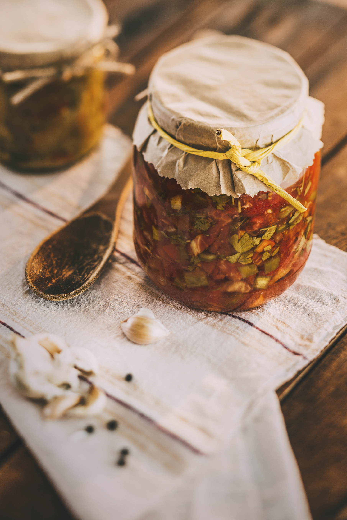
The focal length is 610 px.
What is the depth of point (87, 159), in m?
0.45
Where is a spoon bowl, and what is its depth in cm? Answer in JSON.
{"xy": [79, 246], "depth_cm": 37.6}
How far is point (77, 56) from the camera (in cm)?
39.2
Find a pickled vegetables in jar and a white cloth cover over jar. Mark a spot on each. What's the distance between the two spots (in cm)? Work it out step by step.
Pickled vegetables in jar: at (227, 173), depth ≈ 28.4 cm
White cloth cover over jar: at (231, 106), depth ≈ 29.5 cm
Offset in the image plane ≈ 3.4 cm
Depth offset = 29.5 - 28.4 = 1.1 cm
Total distance = sqrt(offset in the image plane^2 + depth offset^2) = sqrt(3.4^2 + 1.1^2) = 3.6 cm
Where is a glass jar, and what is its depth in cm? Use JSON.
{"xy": [221, 239], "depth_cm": 30.1}
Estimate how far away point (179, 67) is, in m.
0.32
